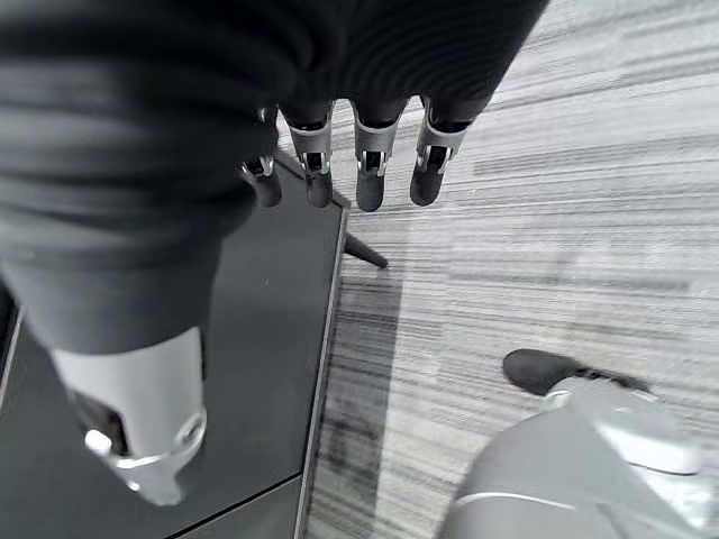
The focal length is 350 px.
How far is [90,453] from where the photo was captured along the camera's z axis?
25.3 cm

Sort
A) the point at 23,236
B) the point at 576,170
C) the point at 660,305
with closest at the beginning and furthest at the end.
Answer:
the point at 23,236, the point at 660,305, the point at 576,170

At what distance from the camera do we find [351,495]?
0.657m

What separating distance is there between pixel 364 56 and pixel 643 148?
64.2 cm

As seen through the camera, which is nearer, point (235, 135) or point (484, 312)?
point (235, 135)

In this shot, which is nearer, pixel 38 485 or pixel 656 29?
pixel 38 485

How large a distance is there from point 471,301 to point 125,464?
1.936ft

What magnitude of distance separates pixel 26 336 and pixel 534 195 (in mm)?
651

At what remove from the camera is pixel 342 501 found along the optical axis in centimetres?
66.3

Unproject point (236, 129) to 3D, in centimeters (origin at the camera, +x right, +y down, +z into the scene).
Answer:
(-1.9, -2.8, 6.3)

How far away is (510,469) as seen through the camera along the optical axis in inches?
6.77

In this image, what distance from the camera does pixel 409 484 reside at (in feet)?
1.980

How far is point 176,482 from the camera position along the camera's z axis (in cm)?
8.7

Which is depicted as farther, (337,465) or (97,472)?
(337,465)

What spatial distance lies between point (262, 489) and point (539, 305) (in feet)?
1.528

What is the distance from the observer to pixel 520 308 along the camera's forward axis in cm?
56.4

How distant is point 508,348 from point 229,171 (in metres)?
0.583

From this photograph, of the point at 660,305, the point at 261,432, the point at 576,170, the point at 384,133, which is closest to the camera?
the point at 384,133

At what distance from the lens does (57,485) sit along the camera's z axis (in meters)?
0.237

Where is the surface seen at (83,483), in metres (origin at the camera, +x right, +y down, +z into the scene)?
(-0.183, 0.139, 0.250)

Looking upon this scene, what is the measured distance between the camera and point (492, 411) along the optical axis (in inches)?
21.96

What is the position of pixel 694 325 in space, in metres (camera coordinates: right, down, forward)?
(0.456, 0.050, 0.458)
